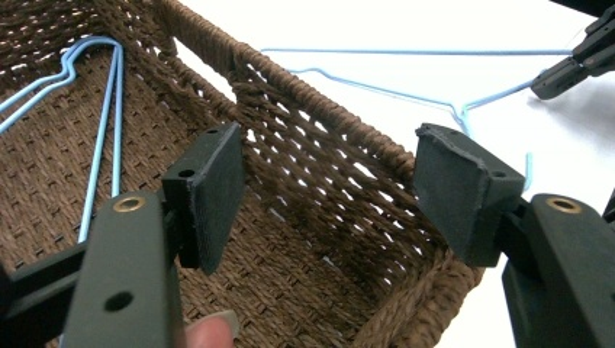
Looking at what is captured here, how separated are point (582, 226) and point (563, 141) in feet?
1.017

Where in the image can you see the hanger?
(405, 77)

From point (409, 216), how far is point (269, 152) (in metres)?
0.094

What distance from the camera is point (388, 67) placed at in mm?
350

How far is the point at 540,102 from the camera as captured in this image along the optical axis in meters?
0.335

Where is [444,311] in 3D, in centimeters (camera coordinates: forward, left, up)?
(8.9, -3.9, -3.9)

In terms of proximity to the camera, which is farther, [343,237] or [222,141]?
[343,237]

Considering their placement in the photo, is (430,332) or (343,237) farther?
(343,237)

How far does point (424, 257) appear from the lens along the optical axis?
13.8cm

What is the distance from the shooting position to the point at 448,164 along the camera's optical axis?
9.0cm

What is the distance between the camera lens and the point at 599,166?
28.8 centimetres

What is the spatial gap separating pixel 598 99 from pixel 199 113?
16.48 inches

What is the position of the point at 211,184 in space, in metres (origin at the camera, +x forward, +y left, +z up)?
(0.084, 0.026, -0.003)

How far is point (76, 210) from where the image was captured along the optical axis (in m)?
0.220

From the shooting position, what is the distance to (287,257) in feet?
0.698

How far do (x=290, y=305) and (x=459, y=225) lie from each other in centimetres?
13.8

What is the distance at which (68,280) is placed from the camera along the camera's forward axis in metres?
0.067
